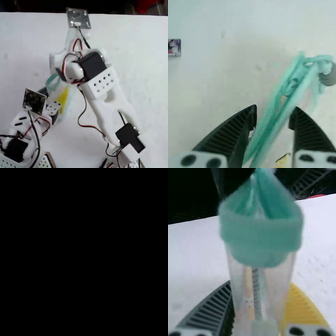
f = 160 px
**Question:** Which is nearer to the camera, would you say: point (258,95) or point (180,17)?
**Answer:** point (258,95)

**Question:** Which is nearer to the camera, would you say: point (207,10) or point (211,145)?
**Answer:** point (211,145)

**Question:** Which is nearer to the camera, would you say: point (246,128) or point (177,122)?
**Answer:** point (246,128)

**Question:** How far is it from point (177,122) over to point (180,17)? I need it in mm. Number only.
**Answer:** 276

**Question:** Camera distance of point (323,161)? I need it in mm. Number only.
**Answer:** 69

